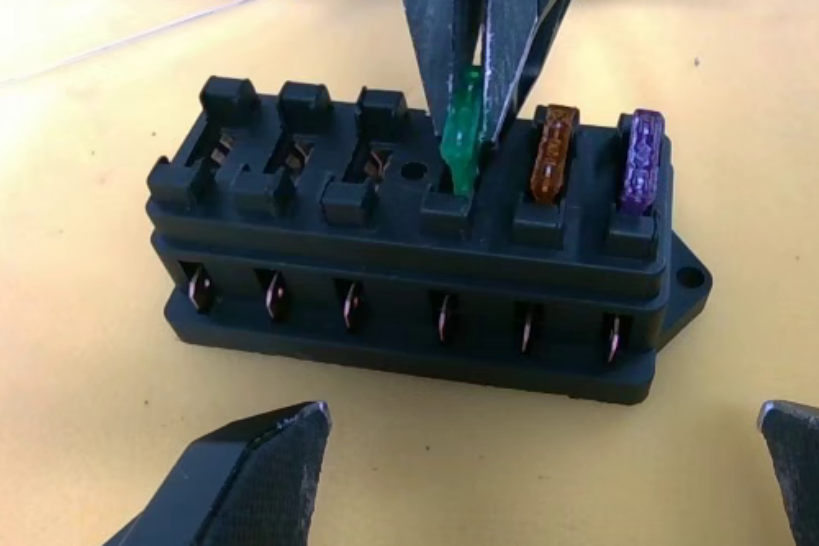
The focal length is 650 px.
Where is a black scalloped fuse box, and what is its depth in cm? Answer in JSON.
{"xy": [421, 259], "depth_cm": 10.6}
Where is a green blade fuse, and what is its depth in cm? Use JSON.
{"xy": [461, 128], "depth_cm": 9.8}
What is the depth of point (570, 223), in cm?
10.4
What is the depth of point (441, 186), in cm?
10.5
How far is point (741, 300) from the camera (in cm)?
12.8
